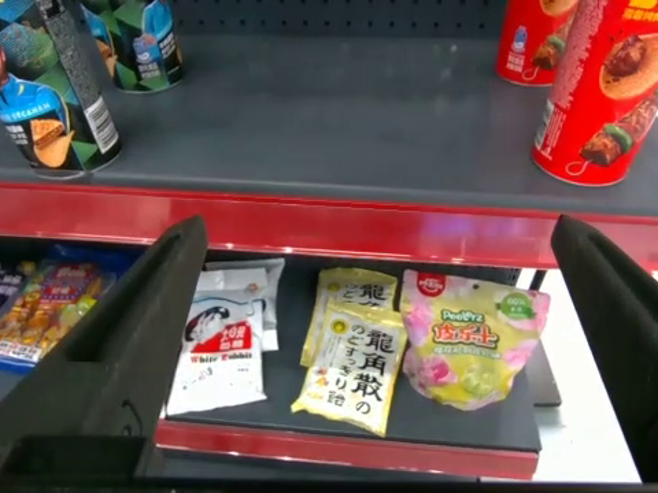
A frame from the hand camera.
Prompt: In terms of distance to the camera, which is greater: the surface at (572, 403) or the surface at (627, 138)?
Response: Looks like the surface at (572, 403).

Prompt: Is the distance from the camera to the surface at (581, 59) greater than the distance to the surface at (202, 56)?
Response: no

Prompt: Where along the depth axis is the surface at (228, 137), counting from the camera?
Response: 14.1 inches.

